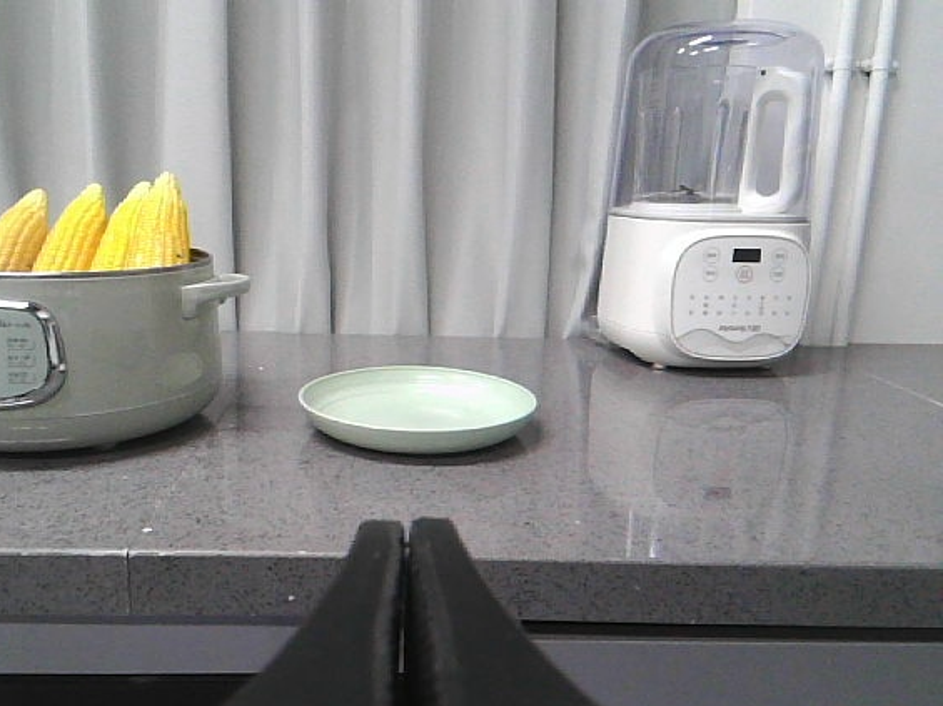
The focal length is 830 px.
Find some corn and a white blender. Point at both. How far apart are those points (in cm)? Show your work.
Corn: at (10, 246), depth ≈ 69.6 cm
White blender: at (703, 287), depth ≈ 87.1 cm
Offset across the image ≈ 64.1 cm
Depth offset = 87.1 - 69.6 = 17.5 cm
Straight-line distance = √(offset across the image² + depth offset²) = √(64.1² + 17.5²) = 66.4 cm
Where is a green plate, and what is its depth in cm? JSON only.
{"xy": [399, 408], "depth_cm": 72.7}
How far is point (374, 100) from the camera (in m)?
1.030
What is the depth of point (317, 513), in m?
0.524
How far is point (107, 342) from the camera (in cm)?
58.0
